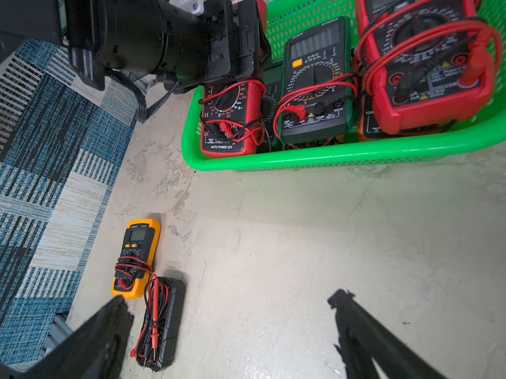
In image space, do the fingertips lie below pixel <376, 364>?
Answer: no
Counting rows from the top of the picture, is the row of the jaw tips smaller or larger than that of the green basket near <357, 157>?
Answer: larger
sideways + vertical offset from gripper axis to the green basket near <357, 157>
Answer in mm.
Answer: 114 to the right, 24 up
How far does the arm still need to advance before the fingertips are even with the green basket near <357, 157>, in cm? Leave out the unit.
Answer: 12.4
